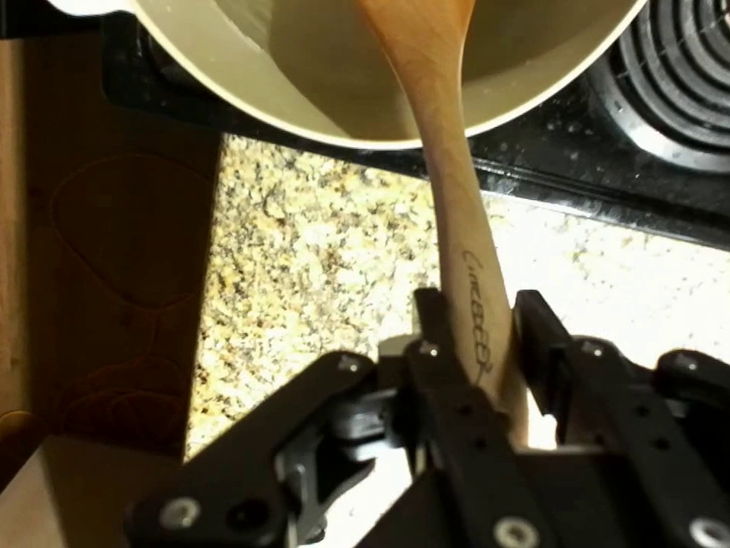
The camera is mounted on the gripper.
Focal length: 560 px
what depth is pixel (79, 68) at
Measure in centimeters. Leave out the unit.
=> 123.9
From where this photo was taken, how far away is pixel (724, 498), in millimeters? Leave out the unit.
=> 73
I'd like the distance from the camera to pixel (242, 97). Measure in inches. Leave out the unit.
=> 9.9
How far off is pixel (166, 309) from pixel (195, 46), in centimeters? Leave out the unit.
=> 131.8
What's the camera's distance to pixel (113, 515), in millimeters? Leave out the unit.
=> 1397
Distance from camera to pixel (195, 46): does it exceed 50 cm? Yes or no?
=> No
